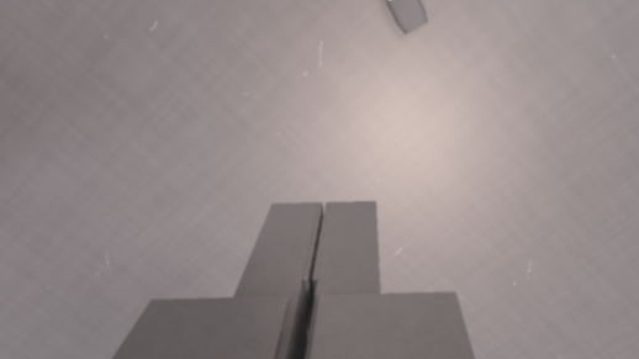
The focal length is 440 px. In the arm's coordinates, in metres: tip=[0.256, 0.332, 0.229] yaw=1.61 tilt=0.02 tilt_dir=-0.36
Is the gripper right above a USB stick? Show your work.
USB stick: at (402, 1)
Spot straight below the gripper: (351, 79)
Offset right in the image: about 0.028 m
Offset up in the image: about 0.041 m
Image right, in the arm's axes = (cos(yaw), sin(yaw)) = (cos(1.61), sin(1.61)) = (-0.039, 0.999)
Image up, in the arm's axes = (-sin(yaw), cos(yaw)) = (-0.999, -0.039)
Move = offset right * image right + offset up * image up = 0.028 * (-0.039, 0.999) + 0.041 * (-0.999, -0.039) = (-0.042, 0.026) m
New position = tip + move = (0.256, 0.332) + (-0.042, 0.026) = (0.214, 0.358) m
Distance to move = sqrt((-0.042)^2 + 0.026^2) = 0.049 m
Lined up (within 0.02 m)? 0.049 >= 0.02, so no
